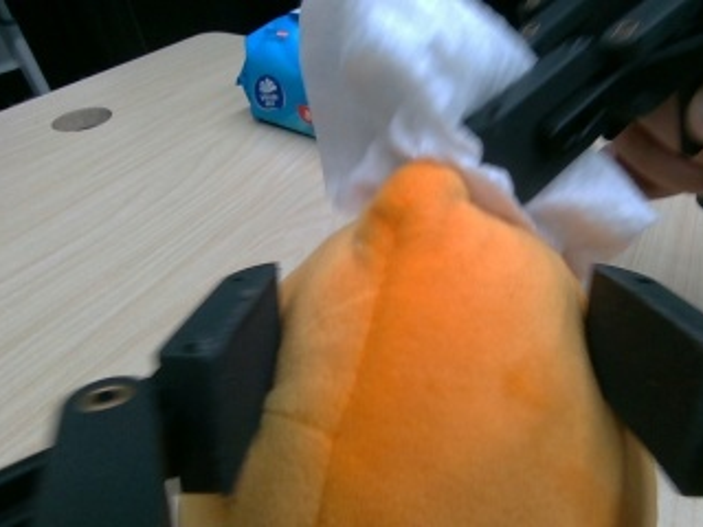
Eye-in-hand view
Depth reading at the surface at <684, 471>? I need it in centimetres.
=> 6.5
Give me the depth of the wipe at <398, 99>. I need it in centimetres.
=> 9.2
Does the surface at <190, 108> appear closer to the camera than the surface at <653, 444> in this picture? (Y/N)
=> N
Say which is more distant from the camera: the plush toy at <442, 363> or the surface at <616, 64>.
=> surface at <616, 64>
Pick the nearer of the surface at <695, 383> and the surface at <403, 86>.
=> surface at <695, 383>
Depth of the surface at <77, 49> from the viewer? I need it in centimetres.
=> 168.2
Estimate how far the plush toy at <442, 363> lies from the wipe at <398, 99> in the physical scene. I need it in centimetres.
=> 5.1
